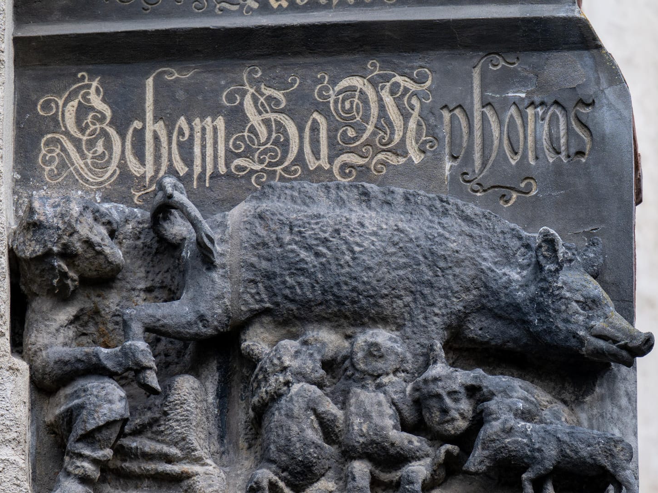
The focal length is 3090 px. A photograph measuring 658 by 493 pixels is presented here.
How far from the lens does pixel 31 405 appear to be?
7.13 meters

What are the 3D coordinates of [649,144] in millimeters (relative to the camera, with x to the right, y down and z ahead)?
(1441, -458, 13917)

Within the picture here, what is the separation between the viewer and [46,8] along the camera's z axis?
777 centimetres

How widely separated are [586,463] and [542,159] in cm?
93

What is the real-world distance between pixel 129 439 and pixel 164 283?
0.46 meters

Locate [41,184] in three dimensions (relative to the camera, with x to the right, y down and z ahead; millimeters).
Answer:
(-700, -152, 7540)

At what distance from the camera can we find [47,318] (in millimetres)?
7266

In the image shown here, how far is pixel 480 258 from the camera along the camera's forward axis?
7.30 meters

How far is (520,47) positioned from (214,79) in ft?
2.50

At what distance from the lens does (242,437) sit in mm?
7121

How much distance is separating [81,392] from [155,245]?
0.53 m

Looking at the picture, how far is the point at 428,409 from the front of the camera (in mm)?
6993

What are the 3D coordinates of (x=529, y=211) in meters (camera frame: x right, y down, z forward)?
(0.48, -0.09, 7.42)

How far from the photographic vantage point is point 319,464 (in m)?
6.91

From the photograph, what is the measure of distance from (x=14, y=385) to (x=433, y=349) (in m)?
0.96

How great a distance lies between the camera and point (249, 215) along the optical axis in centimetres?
732

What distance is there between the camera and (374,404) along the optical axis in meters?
6.98

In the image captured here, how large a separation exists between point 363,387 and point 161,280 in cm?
63
